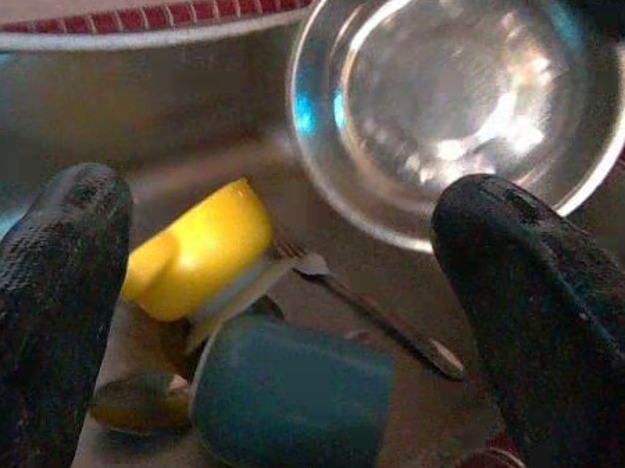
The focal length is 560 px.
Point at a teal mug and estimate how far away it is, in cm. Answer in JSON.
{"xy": [296, 403], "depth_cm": 27.1}
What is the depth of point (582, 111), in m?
0.24
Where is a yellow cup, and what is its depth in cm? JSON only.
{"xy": [200, 250], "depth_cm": 32.2}
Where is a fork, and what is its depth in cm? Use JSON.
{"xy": [364, 307], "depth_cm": 40.4}
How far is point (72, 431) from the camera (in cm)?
7.7
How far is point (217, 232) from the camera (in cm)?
32.8
